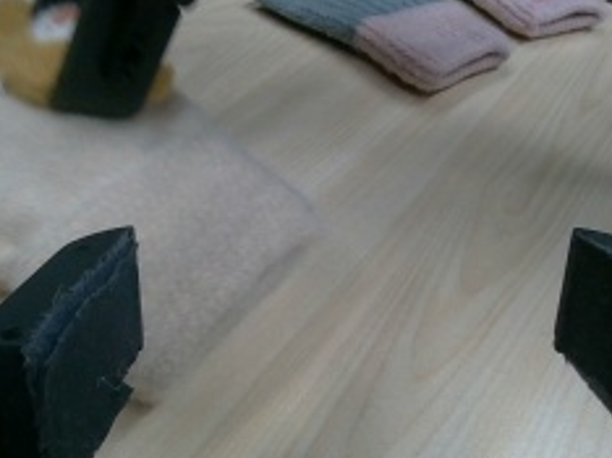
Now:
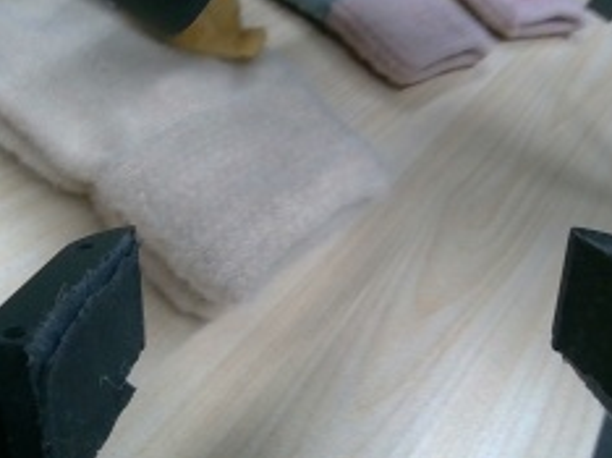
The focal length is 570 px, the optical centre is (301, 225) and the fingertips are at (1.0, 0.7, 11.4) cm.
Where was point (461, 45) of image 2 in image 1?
[483, 49]
